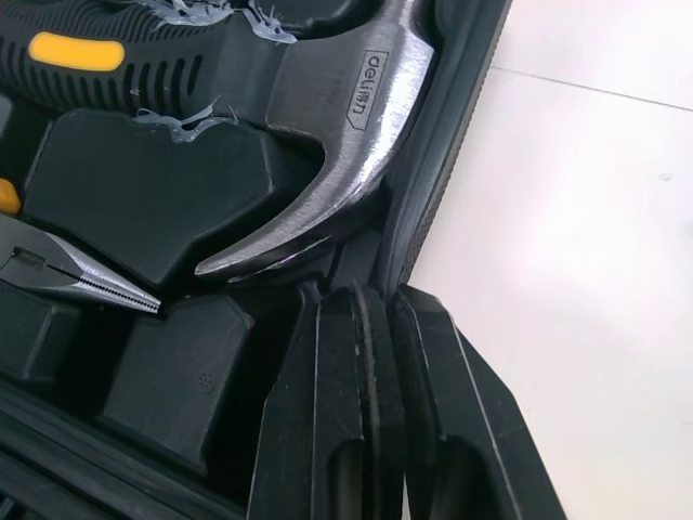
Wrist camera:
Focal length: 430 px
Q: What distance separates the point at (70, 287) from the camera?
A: 10.9 cm
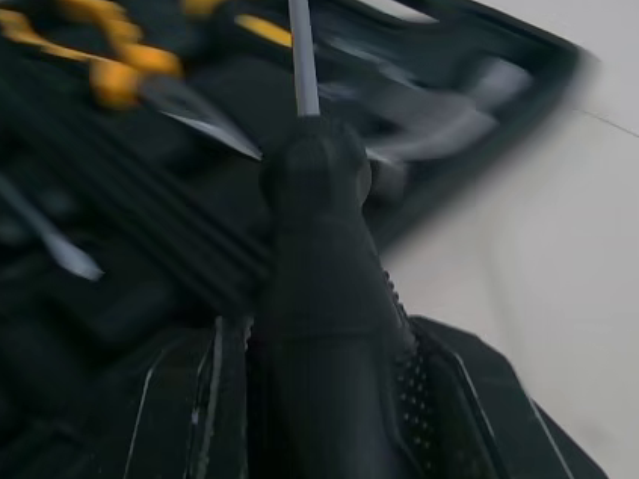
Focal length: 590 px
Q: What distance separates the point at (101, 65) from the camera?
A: 25.2 cm
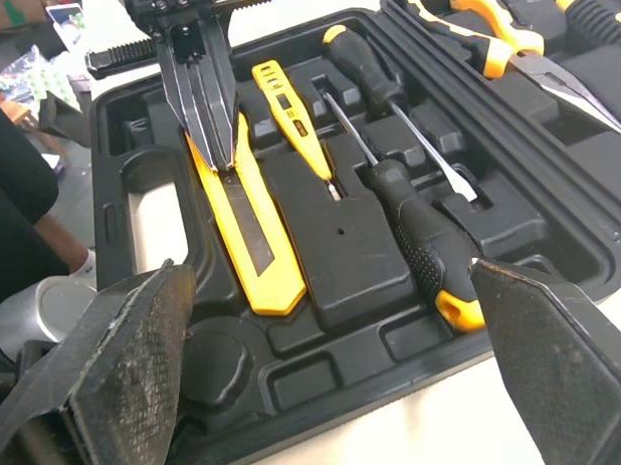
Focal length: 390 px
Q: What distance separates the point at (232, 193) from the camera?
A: 18.8 cm
